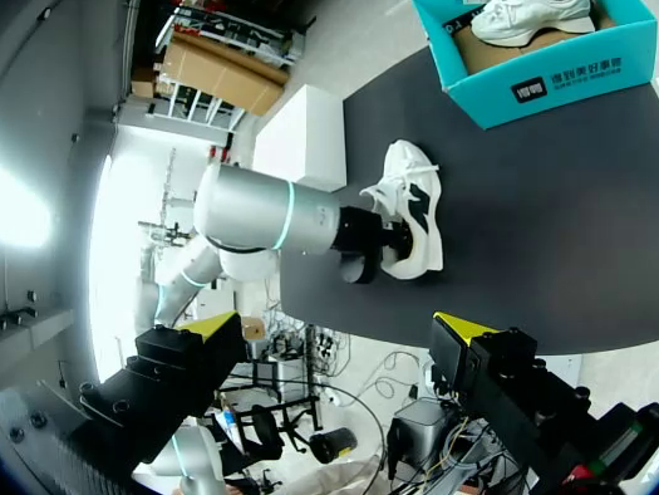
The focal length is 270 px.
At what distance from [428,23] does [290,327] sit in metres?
2.282

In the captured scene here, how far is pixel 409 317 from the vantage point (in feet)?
1.757

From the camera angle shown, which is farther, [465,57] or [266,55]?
[266,55]

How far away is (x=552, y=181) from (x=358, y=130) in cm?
53.3

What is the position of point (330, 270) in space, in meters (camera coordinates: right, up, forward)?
(0.003, -0.067, 0.764)

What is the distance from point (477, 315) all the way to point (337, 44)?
2877 millimetres

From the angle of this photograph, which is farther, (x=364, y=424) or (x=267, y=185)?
(x=364, y=424)

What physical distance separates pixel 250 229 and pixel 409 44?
77.31 inches

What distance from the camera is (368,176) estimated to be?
658 millimetres

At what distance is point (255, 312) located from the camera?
319.6cm

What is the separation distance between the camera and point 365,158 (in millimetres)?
668

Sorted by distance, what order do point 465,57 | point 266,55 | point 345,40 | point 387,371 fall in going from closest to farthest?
point 465,57
point 387,371
point 345,40
point 266,55

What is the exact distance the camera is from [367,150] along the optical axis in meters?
0.667

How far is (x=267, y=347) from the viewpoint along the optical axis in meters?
2.427

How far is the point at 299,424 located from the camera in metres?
2.190

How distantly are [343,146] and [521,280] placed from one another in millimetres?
589

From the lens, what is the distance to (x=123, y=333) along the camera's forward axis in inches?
128.35

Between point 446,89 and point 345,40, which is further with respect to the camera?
point 345,40

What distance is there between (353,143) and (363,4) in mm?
2509

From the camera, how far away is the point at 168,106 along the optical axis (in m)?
3.787

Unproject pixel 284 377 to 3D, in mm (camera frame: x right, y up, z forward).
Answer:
(-363, -1042, 1924)

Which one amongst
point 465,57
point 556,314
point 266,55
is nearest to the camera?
point 556,314

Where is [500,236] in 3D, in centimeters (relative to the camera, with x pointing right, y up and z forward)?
(29.2, 1.3, 38.8)
